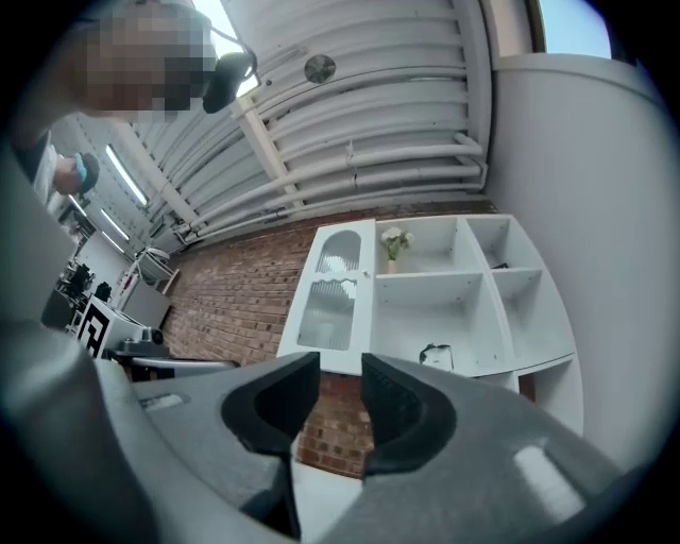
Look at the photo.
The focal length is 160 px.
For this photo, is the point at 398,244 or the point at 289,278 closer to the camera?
point at 398,244
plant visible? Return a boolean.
true
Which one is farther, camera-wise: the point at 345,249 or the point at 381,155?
point at 381,155
